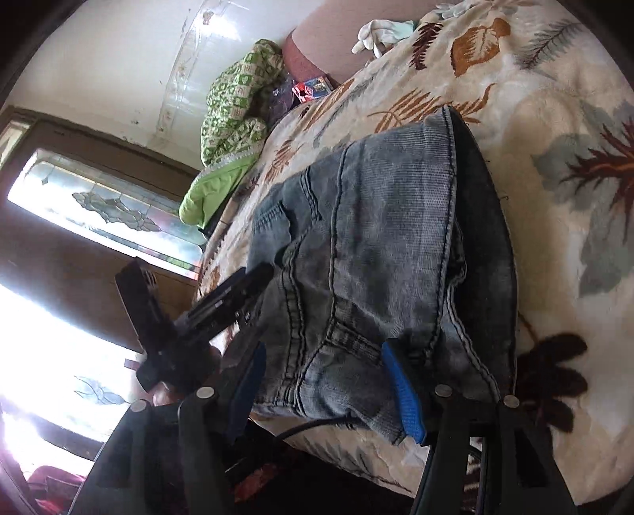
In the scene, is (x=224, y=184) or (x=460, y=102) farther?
(x=224, y=184)

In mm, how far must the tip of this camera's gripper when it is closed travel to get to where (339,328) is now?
16

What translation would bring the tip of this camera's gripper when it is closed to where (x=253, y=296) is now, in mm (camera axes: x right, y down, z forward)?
(-59, -22, 73)

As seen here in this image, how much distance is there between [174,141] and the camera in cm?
104.2

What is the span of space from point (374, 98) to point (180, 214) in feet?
2.387

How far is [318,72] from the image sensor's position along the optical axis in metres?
0.460

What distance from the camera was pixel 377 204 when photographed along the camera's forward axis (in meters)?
0.124

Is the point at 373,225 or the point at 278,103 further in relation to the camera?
the point at 278,103

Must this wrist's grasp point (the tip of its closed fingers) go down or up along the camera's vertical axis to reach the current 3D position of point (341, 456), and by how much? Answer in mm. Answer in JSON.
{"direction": "down", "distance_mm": 102}

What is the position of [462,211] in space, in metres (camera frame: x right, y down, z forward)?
(0.074, -0.036, 0.109)

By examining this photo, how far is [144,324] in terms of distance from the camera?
170mm

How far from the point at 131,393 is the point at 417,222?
131.6cm

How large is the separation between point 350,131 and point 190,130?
1161 mm

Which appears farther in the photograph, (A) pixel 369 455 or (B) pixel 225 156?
(B) pixel 225 156

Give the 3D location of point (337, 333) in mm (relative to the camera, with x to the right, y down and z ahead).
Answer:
(9, 31, 139)

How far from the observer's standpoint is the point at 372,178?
0.127m

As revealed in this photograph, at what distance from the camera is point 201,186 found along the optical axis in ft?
2.193

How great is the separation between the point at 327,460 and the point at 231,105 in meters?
0.835

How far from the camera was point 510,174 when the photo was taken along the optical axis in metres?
0.108

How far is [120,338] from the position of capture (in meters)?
0.791

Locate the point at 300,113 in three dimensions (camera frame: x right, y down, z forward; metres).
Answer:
(-0.056, -0.450, 0.545)

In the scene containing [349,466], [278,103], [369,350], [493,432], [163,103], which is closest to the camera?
[493,432]

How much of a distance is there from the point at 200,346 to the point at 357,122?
346 mm

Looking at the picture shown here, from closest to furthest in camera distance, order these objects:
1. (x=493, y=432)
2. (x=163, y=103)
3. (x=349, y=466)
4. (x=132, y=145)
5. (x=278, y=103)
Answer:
(x=493, y=432), (x=349, y=466), (x=278, y=103), (x=163, y=103), (x=132, y=145)

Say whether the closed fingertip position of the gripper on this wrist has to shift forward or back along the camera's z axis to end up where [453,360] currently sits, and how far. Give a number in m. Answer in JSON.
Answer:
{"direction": "back", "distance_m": 0.032}

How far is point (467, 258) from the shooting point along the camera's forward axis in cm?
10.8

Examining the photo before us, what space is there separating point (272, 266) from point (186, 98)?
1.178 meters
